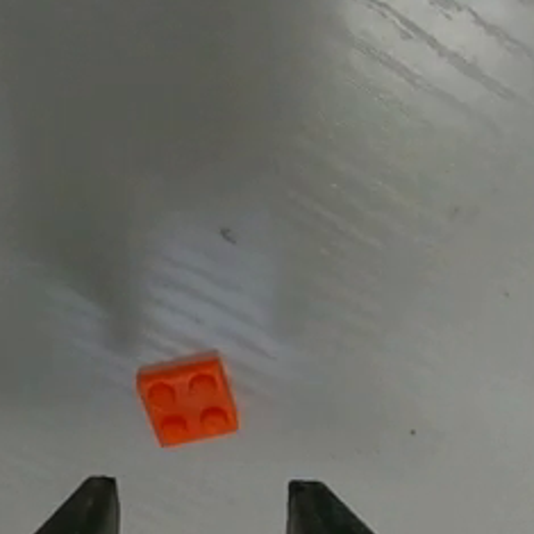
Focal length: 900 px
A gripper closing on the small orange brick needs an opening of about 1.6 cm.
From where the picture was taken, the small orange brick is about 16.8 cm away.
